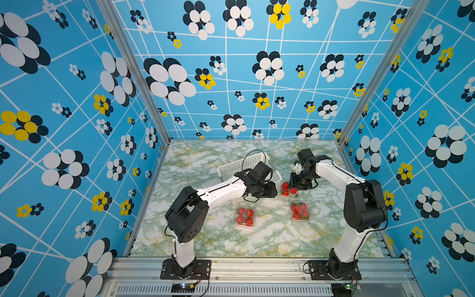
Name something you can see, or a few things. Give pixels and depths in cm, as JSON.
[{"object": "aluminium front frame rail", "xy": [404, 276], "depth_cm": 73.9}]
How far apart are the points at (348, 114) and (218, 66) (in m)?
0.82
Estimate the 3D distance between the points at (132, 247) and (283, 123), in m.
1.05
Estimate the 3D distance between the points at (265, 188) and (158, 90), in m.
0.77
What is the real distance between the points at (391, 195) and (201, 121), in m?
1.09
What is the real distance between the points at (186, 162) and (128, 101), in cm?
43.4
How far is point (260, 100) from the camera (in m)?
1.04
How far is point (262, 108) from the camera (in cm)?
109.3
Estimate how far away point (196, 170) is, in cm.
107.5
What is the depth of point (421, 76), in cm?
70.9
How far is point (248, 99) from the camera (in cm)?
104.1
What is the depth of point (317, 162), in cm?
67.8
